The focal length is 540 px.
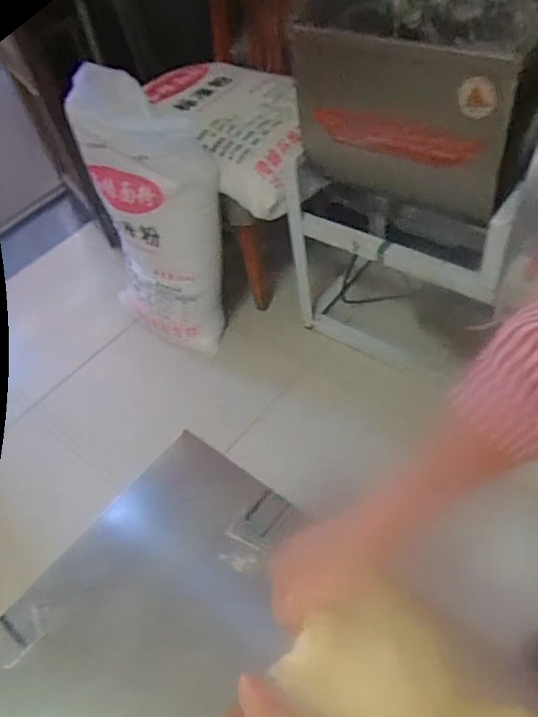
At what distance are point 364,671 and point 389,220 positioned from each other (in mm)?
1496

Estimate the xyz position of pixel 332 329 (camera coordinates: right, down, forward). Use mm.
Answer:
(203, -93, 1712)

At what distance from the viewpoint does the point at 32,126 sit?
2037mm

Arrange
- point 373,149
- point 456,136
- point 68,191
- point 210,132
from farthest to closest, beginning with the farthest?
1. point 68,191
2. point 210,132
3. point 373,149
4. point 456,136

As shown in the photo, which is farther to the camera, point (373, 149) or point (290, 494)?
point (290, 494)

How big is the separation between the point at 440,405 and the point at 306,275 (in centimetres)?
57.8

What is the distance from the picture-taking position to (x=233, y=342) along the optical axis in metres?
1.775

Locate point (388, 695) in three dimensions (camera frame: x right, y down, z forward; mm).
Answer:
(80, 225, 361)

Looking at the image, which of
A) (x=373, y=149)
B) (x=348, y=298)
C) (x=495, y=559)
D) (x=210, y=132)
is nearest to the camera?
(x=373, y=149)

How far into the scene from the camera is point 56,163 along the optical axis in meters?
2.172

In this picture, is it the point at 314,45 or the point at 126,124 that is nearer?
the point at 314,45

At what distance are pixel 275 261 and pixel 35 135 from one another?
1180 millimetres

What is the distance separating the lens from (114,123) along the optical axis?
1.258 meters

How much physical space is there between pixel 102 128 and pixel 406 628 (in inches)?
47.92

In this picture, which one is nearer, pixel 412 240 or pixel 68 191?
pixel 412 240

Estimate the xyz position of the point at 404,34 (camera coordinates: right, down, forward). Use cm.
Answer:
(27.3, -65.2, 108.4)

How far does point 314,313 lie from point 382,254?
1.660ft

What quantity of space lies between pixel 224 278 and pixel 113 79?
59.7 centimetres

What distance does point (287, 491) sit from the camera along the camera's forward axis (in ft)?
4.340

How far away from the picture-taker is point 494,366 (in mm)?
341

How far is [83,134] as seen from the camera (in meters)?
1.294

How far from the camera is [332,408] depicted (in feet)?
4.681

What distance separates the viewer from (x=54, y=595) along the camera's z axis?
1.636ft
